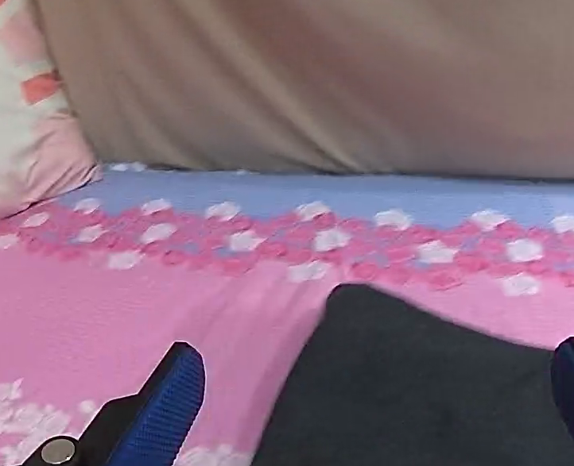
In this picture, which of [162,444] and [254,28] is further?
[254,28]

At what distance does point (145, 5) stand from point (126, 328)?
0.35m

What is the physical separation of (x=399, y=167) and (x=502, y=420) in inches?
14.92

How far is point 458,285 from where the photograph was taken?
41.1 cm

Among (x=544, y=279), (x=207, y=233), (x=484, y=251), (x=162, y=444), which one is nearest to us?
(x=162, y=444)

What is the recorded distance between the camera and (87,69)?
0.60m

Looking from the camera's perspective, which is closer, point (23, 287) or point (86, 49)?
point (23, 287)

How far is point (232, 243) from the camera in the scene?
50.4cm

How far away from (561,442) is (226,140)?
509 millimetres

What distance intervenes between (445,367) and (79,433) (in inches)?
10.06

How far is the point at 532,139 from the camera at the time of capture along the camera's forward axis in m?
0.47

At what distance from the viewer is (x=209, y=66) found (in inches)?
21.17

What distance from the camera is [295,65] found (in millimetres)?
507

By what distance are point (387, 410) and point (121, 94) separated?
0.53 m

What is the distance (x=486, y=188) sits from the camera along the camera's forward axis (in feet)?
1.78

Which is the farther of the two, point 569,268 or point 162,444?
point 569,268

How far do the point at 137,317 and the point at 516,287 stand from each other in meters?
0.33

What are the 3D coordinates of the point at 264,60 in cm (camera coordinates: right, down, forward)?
(-2.9, -18.7, 51.7)

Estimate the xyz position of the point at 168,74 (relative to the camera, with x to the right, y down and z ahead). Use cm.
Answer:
(-15.0, -18.9, 56.6)

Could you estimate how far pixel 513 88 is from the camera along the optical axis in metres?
0.43

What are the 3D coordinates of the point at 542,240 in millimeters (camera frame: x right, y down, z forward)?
(258, 9, 452)

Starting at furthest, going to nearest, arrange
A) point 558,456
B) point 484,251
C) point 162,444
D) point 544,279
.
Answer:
point 484,251 > point 544,279 > point 558,456 > point 162,444

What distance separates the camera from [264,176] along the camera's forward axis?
634 millimetres
